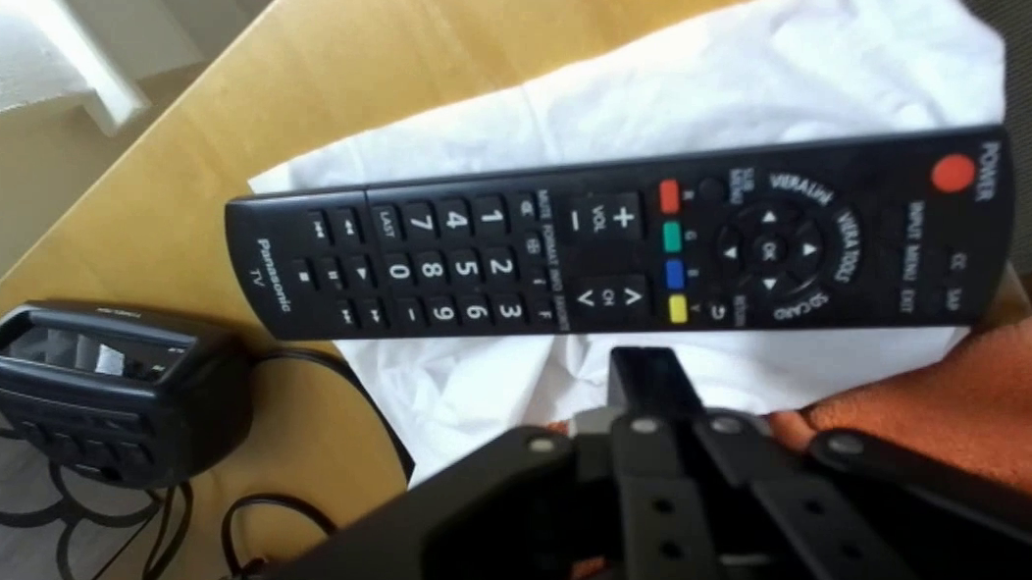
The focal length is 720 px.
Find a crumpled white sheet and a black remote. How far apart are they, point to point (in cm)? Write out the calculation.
Crumpled white sheet: pixel (484, 123), depth: about 20.6 cm
Black remote: pixel (600, 253), depth: about 19.7 cm
Difference in the image plane: about 5.0 cm
Depth difference = 20.6 - 19.7 = 0.9 cm
Total distance = sqrt(difference in the image plane^2 + depth difference^2) = sqrt(5.0^2 + 0.9^2) = 5.1 cm
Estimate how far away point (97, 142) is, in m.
0.609
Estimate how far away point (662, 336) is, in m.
0.211
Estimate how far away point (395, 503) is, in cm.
10.5
